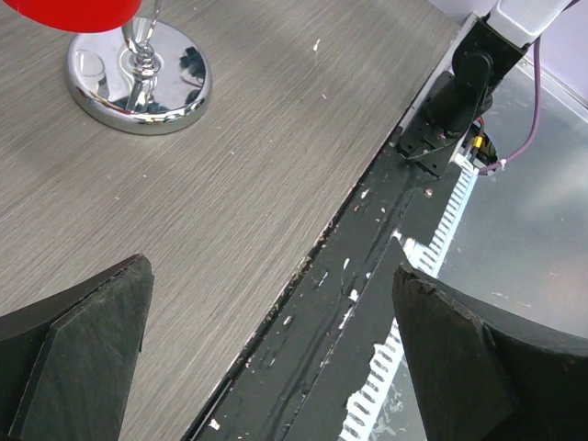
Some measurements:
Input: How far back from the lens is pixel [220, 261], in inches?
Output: Approx. 14.6 in.
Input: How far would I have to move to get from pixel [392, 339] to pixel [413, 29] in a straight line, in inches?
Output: Approx. 19.7 in.
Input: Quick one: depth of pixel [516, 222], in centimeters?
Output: Approx. 53.8 cm.
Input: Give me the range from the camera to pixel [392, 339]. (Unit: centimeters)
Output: Approx. 40.0 cm.
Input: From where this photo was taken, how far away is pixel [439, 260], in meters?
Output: Approx. 0.463 m.
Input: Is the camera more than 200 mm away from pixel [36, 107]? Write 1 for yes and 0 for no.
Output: 1
